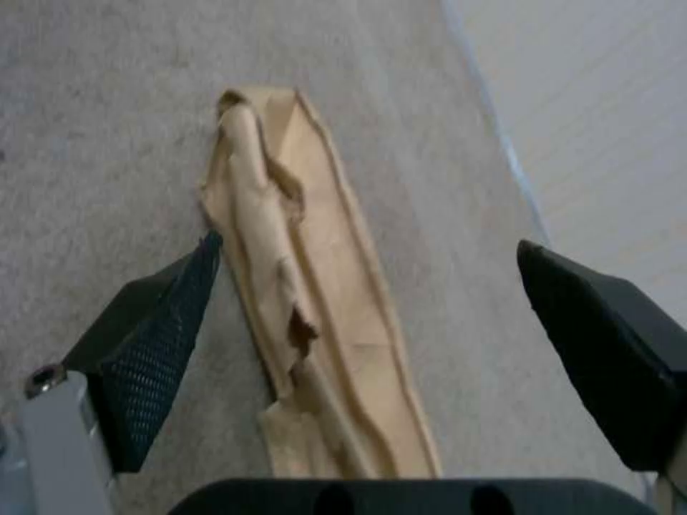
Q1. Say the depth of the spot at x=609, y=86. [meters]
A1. 0.567 meters.

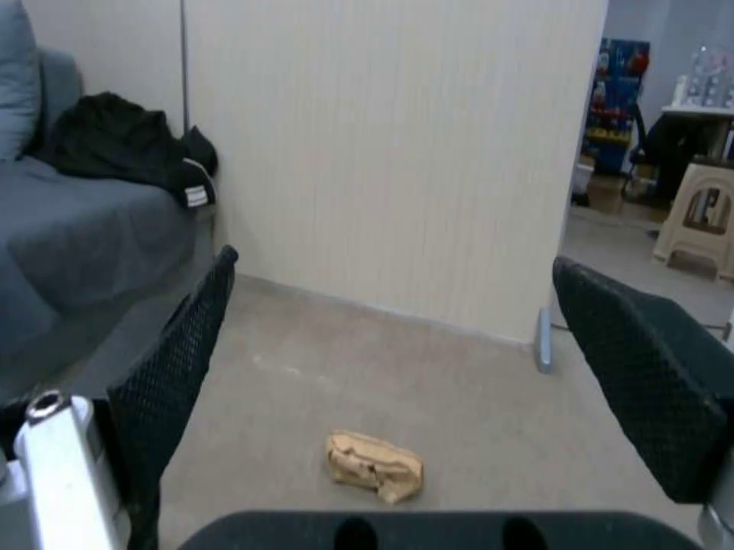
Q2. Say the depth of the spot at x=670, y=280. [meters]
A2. 2.004 meters.

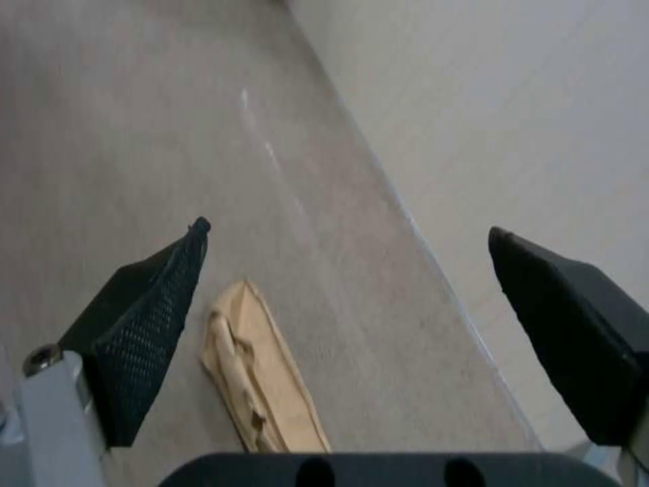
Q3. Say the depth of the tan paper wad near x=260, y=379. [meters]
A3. 0.269 meters.

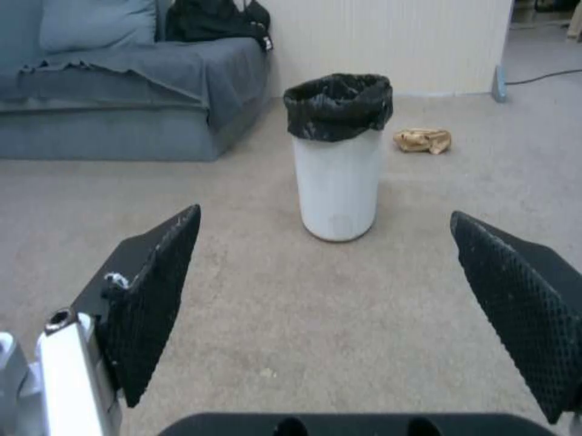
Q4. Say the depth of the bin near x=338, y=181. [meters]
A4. 0.642 meters.

